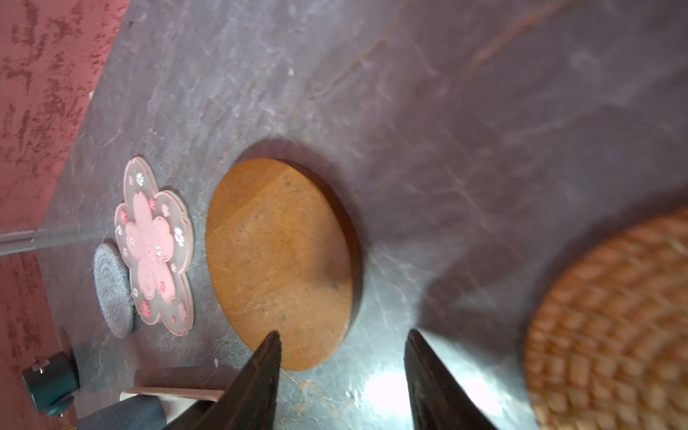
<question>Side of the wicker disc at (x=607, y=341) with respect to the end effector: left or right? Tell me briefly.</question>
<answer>For the wicker disc at (x=607, y=341), it's right.</answer>
